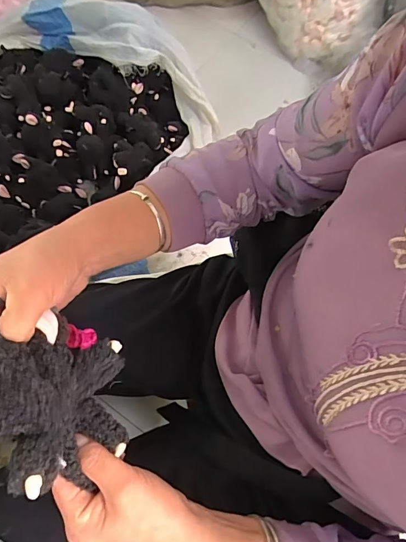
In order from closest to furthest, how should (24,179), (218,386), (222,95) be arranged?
(218,386), (24,179), (222,95)

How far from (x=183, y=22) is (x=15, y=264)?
133.9 centimetres

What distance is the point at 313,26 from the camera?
1.21m

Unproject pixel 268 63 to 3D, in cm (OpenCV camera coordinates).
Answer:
(21.2, -69.8, 138.6)

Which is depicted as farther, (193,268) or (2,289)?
(193,268)

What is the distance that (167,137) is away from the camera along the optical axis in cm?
101.8

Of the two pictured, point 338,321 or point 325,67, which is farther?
point 325,67

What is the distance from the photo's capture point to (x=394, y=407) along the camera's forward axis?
0.25m

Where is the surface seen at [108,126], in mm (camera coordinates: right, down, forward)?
(-242, -358, 983)

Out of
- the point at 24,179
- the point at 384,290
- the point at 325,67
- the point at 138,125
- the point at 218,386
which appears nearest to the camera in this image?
the point at 384,290

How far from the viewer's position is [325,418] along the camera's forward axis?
289 millimetres

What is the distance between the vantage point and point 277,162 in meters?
0.38

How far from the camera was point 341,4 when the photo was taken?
3.831ft

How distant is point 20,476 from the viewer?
0.23 meters

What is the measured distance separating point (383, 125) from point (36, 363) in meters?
0.29

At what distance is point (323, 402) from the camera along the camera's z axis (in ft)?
0.96

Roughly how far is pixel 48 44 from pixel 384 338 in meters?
1.13

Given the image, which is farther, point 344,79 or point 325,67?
point 325,67

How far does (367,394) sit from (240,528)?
154mm

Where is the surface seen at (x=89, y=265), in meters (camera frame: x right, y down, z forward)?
(-0.096, -0.004, 0.319)

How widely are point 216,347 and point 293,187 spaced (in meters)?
0.18

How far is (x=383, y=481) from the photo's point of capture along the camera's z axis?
252mm

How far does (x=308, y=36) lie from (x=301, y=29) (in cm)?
3.0
